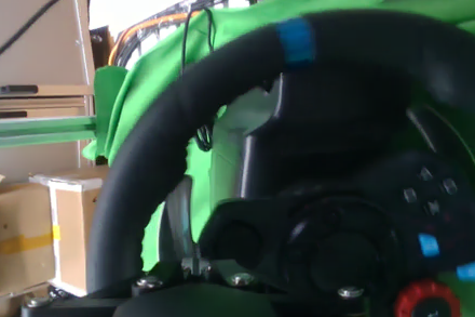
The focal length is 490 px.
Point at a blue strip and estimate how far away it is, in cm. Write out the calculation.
Location: (295, 40)
Opposite edges: (292, 20), (304, 66)
Size in the image = sqrt((304 - 292)^2 + (66 - 20)^2) = 48 px
Physical size: about 2.3 cm
Depth = focal length * physical size / size in the image = 490 * 2.3 / 48 = 23.5 cm
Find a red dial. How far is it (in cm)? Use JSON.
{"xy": [425, 301], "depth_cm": 26.3}
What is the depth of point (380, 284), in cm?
27.0
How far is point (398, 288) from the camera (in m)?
0.27
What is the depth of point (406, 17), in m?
0.24
